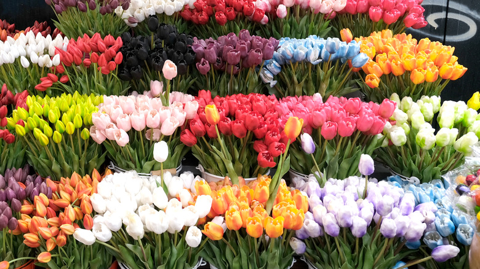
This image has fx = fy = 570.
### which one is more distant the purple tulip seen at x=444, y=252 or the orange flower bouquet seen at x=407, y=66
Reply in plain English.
Measured from the camera, the farther of the purple tulip seen at x=444, y=252 and the orange flower bouquet seen at x=407, y=66 is the orange flower bouquet.

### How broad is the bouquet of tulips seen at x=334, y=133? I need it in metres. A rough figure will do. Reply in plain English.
The real-world width of the bouquet of tulips seen at x=334, y=133 is close to 0.3 m.

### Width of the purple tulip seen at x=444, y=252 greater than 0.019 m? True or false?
True

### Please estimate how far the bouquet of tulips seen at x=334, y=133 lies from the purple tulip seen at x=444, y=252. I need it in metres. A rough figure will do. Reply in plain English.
The direct distance between the bouquet of tulips seen at x=334, y=133 and the purple tulip seen at x=444, y=252 works out to 0.4 m.

